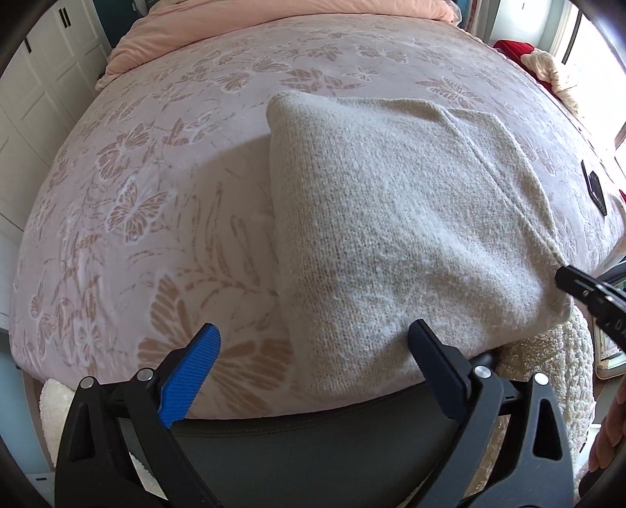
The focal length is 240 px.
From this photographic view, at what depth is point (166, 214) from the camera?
0.730 feet

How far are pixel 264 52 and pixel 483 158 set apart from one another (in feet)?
1.70

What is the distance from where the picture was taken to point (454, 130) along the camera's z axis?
0.17 m

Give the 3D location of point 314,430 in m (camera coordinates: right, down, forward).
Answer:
(0.002, 0.144, 0.162)

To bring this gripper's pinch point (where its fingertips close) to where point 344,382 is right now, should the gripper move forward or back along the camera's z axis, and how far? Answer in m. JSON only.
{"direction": "back", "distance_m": 0.022}

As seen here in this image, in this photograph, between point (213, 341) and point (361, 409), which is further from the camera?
point (361, 409)

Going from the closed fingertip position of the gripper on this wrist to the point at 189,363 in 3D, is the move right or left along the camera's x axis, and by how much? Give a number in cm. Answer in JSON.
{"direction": "left", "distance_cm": 4.7}

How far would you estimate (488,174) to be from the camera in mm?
151

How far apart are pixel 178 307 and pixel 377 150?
200mm

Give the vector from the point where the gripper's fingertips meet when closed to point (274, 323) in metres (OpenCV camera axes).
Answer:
(-0.029, 0.017, 0.047)

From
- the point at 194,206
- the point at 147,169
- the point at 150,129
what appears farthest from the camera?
the point at 150,129

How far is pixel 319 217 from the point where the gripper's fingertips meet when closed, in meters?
0.06

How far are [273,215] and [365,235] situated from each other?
11.2cm

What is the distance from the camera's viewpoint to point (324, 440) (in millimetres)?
157

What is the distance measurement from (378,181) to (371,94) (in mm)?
253

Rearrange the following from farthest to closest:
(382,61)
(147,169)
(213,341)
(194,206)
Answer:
(382,61)
(147,169)
(194,206)
(213,341)

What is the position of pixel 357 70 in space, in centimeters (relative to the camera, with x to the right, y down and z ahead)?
(8.1, -33.3, 33.4)

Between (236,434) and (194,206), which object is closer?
(236,434)

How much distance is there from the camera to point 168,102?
0.33 m

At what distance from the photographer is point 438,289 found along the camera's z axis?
0.12m

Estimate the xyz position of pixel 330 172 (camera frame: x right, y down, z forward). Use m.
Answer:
(0.012, -0.051, 0.143)

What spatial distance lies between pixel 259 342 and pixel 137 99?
61.1 cm

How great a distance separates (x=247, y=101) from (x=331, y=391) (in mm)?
372

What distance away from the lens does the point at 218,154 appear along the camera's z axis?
0.25 meters

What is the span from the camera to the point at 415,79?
32.6 cm

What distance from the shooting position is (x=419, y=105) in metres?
0.18
